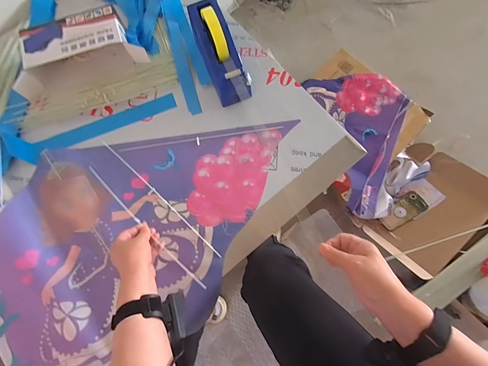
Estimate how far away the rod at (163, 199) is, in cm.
61.1
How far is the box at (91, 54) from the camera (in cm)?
65.4
